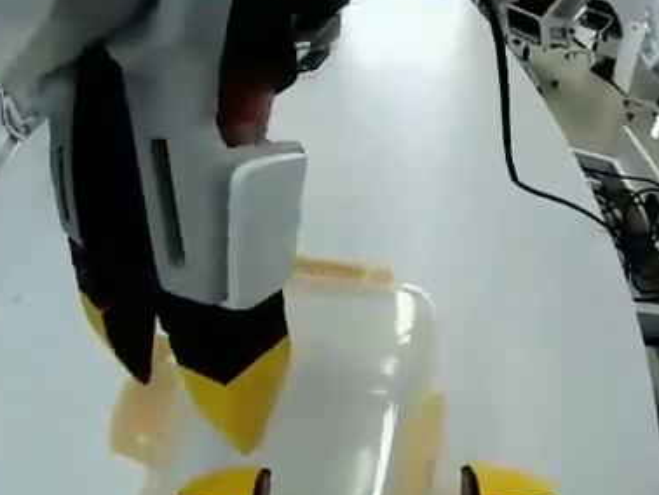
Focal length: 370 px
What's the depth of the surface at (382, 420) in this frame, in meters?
Somewhere near 0.194 meters.
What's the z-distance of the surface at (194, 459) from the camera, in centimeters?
About 18.9 centimeters from the camera.
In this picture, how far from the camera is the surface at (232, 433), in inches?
Depth: 3.7 inches.
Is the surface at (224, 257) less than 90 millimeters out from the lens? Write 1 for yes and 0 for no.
1
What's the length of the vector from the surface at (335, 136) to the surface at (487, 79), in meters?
Roughly 0.296 meters.
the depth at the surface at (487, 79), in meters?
Its depth is about 0.508 meters.
